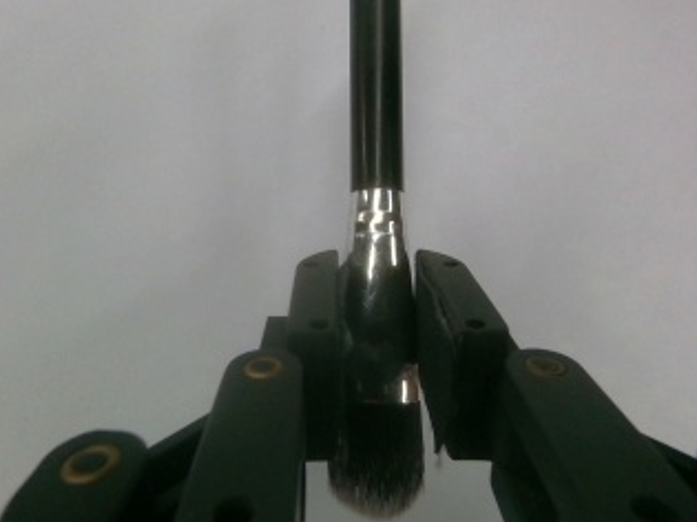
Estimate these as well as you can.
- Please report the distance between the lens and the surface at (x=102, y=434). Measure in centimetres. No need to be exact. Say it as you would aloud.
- six centimetres
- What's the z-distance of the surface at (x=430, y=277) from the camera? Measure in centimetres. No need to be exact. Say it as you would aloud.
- nine centimetres
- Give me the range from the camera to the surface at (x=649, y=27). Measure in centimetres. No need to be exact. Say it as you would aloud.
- nineteen centimetres
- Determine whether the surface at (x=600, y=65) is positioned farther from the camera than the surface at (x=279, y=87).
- yes
